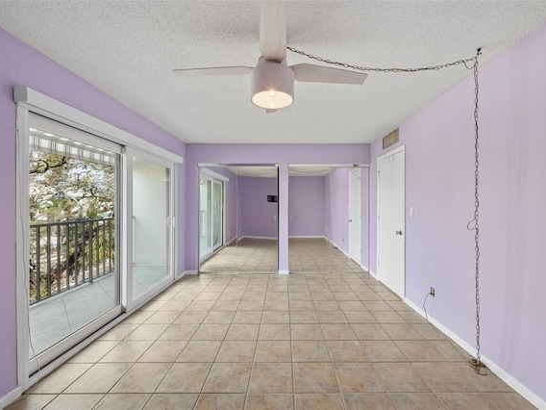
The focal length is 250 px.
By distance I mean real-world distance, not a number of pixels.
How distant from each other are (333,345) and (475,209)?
5.70 ft

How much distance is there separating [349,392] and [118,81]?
3215mm

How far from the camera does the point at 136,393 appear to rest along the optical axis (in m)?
1.78

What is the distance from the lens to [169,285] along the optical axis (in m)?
4.05

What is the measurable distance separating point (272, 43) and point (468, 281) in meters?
2.48

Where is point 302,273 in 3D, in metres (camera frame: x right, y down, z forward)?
(0.56, 1.27, 4.59)

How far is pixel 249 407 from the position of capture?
162 cm

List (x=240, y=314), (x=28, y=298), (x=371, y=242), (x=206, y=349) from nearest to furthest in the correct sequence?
(x=28, y=298) < (x=206, y=349) < (x=240, y=314) < (x=371, y=242)

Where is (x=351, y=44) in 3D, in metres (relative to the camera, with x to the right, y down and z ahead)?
(0.56, -1.13, 1.74)

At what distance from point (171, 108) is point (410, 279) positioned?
12.0 ft

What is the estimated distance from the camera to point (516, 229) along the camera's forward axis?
5.53ft

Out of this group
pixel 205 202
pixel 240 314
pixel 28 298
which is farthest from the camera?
pixel 205 202

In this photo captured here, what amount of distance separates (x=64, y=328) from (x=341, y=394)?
2.68 m

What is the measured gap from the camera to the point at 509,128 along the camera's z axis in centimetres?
173

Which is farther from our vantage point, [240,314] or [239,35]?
[240,314]

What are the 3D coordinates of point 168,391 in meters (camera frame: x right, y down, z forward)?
(-0.73, 1.31, 1.79)

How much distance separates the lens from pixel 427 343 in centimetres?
230

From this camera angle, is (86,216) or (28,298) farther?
(86,216)

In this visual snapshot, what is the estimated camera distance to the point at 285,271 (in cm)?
459

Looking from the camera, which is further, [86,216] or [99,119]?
[86,216]

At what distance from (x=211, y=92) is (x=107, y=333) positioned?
2.66m

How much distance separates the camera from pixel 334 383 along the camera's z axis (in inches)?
71.1

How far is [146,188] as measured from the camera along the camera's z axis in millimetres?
4043
